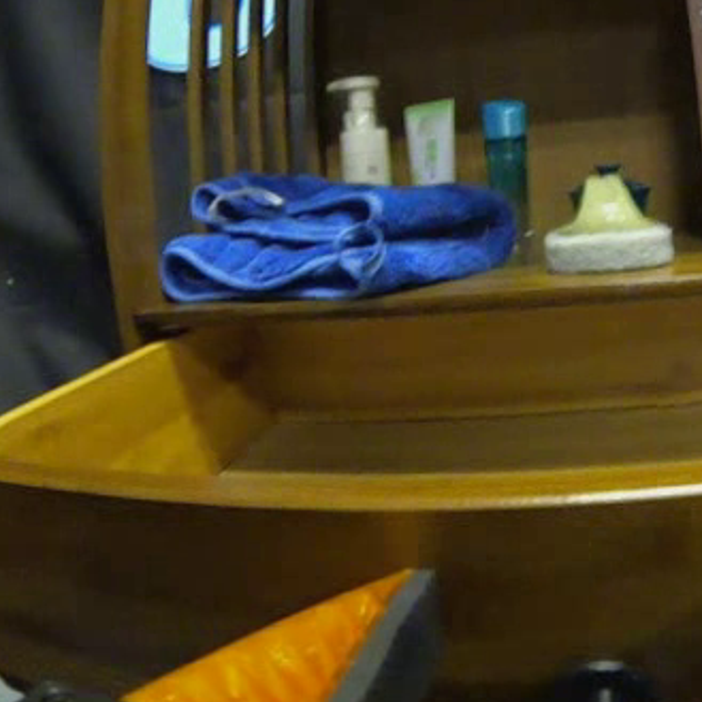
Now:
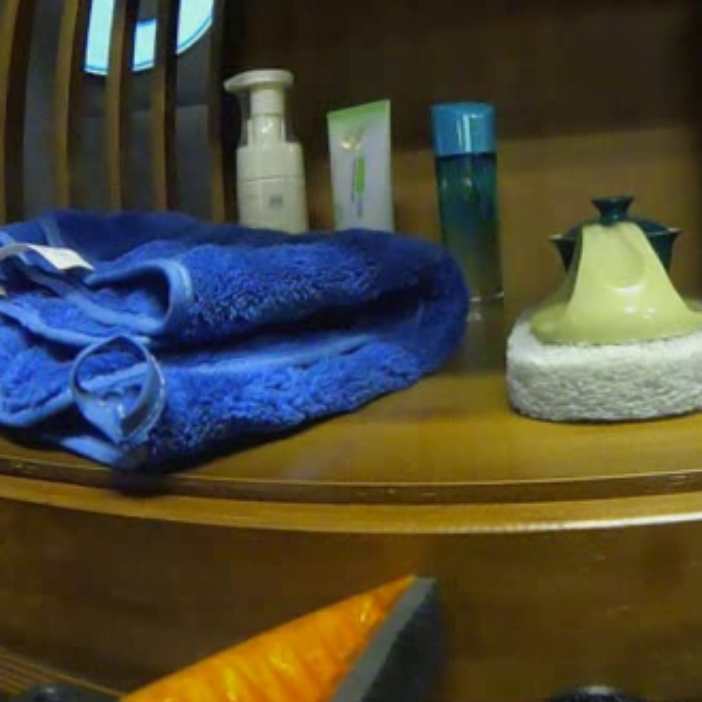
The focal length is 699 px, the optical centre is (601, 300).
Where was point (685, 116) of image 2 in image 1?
[659, 106]
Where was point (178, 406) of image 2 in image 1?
[386, 262]
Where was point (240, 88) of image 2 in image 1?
[341, 89]
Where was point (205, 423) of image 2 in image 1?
[396, 272]
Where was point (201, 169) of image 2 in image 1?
[303, 145]
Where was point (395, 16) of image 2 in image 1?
[446, 32]
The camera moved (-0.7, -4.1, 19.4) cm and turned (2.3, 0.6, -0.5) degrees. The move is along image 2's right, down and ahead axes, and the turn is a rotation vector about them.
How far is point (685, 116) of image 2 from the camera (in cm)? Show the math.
Same point in image 1: (659, 106)
Lens distortion: too large to triangulate
Estimated depth ≈ 48.5 cm
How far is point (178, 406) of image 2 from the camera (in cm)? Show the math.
Same point in image 1: (386, 262)
Lens distortion: too large to triangulate
Estimated depth ≈ 15.1 cm
